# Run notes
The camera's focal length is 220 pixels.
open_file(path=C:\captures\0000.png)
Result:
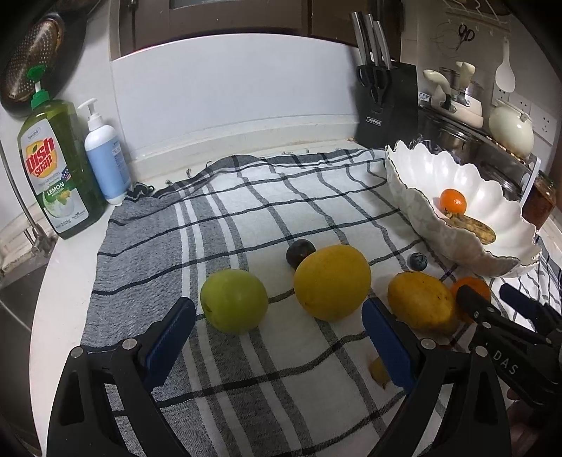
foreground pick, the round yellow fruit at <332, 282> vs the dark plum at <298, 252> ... The round yellow fruit.
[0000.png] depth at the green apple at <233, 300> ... 13 centimetres.
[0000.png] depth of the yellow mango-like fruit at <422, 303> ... 13 centimetres.
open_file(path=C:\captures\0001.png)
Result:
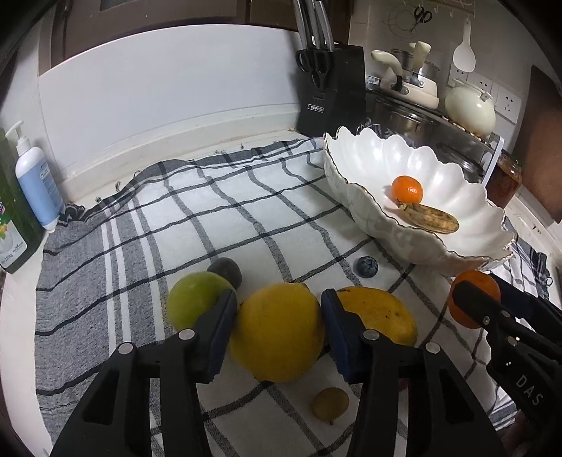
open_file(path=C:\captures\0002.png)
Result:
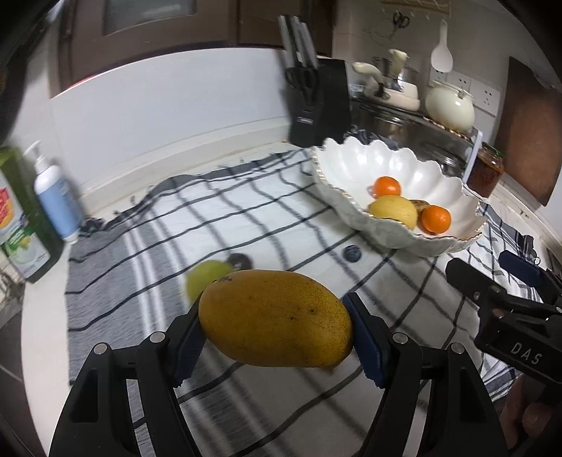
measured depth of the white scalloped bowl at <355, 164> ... 36 centimetres.
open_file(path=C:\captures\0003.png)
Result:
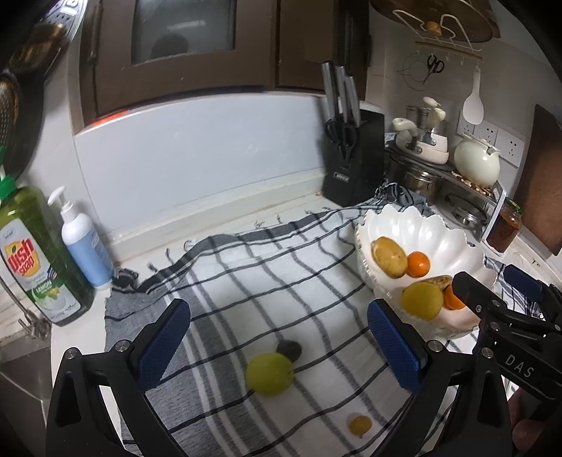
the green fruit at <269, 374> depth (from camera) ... 17 centimetres.
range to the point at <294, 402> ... 18 centimetres.
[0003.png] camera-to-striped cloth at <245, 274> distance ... 33 centimetres.
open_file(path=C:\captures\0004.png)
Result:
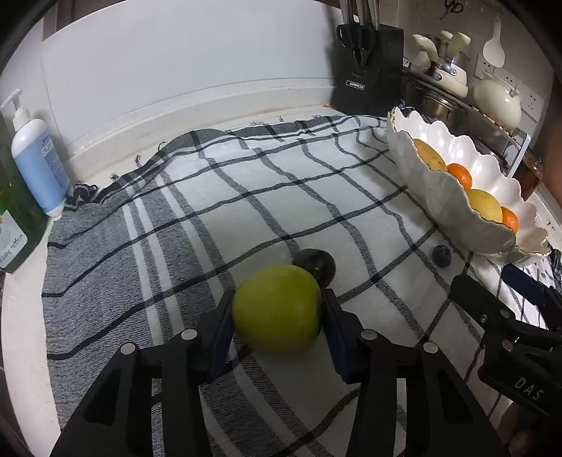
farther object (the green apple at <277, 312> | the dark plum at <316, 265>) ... The dark plum.
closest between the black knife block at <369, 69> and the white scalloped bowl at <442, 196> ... The white scalloped bowl.
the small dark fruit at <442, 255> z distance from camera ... 15 centimetres.
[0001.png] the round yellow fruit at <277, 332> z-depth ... 10 centimetres.
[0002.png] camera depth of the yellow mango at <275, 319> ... 9 centimetres.
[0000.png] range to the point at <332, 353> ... 14 centimetres.
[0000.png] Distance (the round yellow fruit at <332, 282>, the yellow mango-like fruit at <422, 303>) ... 8 centimetres.
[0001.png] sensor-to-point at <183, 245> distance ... 20 centimetres.
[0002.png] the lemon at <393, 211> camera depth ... 22 centimetres.
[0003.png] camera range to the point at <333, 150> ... 46 centimetres.
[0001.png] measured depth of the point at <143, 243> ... 20 centimetres.
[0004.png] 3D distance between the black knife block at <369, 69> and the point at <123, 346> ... 48 centimetres.
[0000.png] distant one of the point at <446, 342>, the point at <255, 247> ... The point at <255, 247>.
